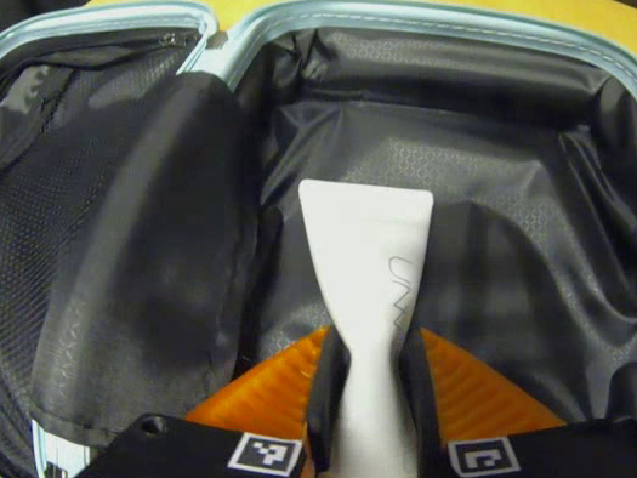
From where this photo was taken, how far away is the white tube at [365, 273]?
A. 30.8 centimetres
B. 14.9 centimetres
B.

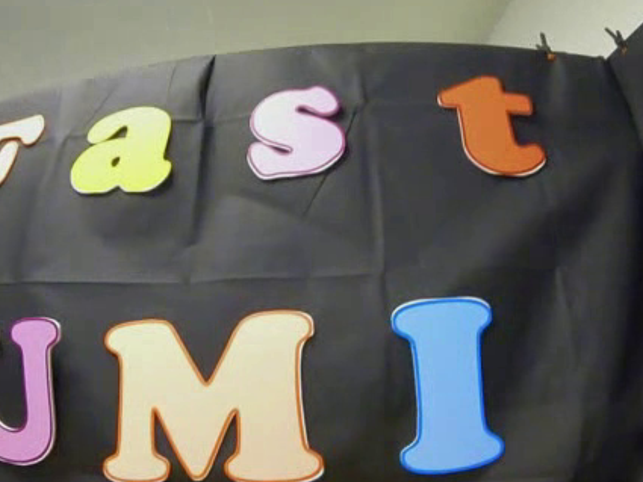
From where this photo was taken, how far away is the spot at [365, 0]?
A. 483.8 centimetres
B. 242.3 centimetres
B.

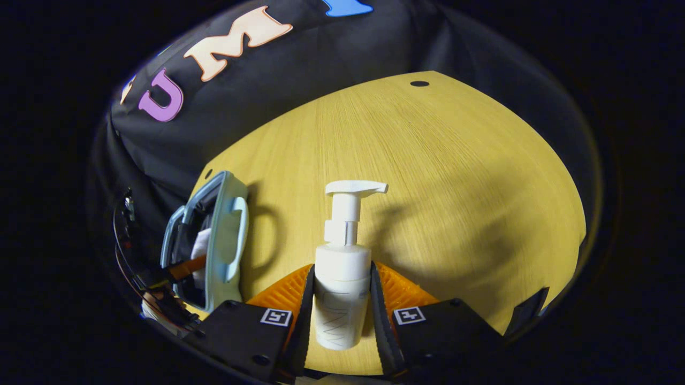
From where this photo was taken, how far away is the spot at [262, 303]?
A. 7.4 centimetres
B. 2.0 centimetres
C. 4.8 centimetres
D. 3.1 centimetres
A.

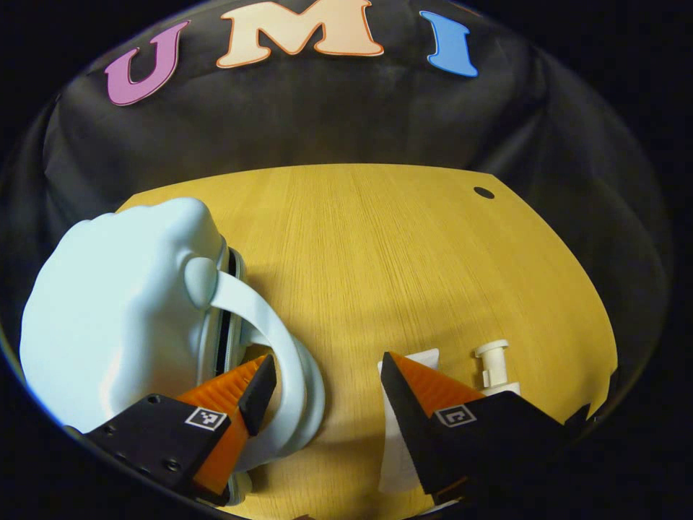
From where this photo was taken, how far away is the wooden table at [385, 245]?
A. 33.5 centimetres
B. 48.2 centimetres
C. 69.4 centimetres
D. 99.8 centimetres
A.

